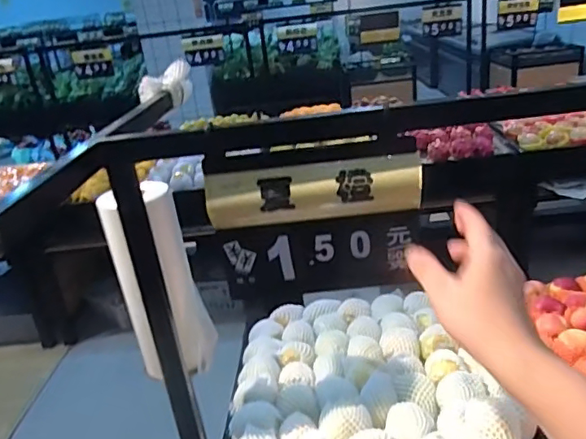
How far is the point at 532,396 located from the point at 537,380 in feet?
0.035

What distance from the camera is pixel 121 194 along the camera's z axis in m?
0.536

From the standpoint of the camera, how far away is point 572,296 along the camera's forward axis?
1.259 meters

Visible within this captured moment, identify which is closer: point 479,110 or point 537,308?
point 479,110

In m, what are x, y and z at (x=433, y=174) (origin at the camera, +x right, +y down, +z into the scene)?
(0.683, -0.220, 2.544)

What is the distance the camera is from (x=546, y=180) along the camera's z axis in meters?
2.571

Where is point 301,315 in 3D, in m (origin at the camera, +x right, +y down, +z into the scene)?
(0.022, 0.242, 1.336)

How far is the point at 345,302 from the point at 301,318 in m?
0.126

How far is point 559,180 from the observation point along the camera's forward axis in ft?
8.424

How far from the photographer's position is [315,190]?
1.717ft

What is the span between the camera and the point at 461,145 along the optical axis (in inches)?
97.79

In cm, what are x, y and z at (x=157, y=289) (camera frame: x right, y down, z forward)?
(-15.0, 7.8, 59.4)

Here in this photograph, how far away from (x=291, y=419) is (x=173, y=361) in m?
0.444

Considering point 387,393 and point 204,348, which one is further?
point 387,393

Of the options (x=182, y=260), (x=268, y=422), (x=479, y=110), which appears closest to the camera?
(x=479, y=110)

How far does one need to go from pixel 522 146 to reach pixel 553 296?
142.7cm

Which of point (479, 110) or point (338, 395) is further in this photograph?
point (338, 395)

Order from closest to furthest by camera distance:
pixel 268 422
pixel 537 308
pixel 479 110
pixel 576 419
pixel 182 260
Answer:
pixel 576 419, pixel 479 110, pixel 182 260, pixel 268 422, pixel 537 308

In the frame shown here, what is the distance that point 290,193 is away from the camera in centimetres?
52.6

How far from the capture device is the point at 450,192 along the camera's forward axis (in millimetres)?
2586

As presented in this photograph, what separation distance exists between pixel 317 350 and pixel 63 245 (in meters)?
1.729

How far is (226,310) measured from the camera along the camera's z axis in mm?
2866

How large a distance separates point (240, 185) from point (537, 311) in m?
0.972
